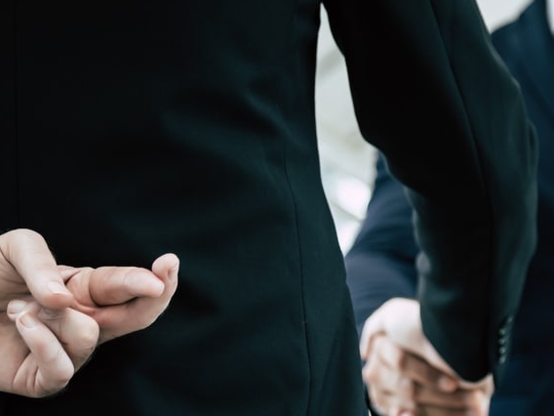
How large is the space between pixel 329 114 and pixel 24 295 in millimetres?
10509

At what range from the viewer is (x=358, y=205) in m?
14.3

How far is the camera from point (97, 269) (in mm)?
980

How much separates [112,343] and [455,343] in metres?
0.65

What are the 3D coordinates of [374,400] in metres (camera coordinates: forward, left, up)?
(2.17, -0.16, -0.31)

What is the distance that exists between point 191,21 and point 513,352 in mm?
1257

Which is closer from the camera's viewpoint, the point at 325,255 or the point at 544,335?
the point at 325,255

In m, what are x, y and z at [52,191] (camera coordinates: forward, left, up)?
(1.04, 0.17, 0.01)

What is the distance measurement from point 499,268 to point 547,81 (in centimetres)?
93

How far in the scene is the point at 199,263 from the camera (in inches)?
41.1

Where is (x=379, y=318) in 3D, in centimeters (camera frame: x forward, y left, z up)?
(203, -16, -17)

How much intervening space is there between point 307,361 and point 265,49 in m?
0.26

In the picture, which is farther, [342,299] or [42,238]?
[342,299]

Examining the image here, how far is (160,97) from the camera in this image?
41.4 inches

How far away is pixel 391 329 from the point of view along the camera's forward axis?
198cm

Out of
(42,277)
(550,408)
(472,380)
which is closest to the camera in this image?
(42,277)

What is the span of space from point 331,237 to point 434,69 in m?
0.19

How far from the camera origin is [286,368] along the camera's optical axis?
1.06 metres

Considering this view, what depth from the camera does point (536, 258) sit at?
2.18 metres

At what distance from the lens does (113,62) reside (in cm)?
106

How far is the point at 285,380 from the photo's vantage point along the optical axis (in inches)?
41.5

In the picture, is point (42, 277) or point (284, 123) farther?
point (284, 123)

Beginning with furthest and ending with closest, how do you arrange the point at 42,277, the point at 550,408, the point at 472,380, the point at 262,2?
the point at 550,408 → the point at 472,380 → the point at 262,2 → the point at 42,277
